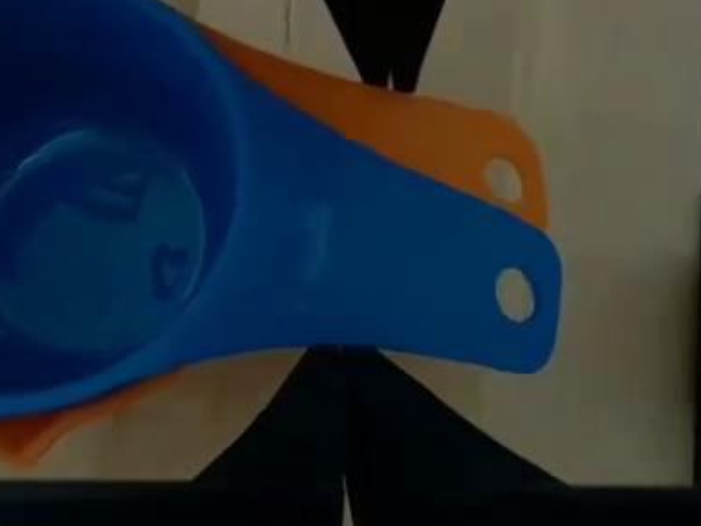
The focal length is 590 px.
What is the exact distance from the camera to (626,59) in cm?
18.6

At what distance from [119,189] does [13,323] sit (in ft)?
0.100

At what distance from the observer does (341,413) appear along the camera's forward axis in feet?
0.249

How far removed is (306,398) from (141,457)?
0.285ft

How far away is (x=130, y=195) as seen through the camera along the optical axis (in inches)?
4.23

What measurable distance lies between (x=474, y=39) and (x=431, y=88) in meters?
0.022

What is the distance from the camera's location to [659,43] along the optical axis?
0.189m

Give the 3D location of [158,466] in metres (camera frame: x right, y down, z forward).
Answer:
(-0.049, 0.051, 0.145)

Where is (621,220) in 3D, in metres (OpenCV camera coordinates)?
(0.075, -0.012, 0.173)

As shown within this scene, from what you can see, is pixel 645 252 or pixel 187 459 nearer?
pixel 187 459

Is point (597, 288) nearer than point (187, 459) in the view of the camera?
No

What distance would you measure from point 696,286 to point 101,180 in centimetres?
15.6

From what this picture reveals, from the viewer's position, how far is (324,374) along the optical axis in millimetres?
87

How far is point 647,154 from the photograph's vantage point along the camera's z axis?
0.179 m

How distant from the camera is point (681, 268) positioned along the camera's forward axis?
6.77 inches

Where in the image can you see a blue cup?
(15, 248)

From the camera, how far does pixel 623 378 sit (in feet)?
0.537

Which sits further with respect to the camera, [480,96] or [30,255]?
[480,96]
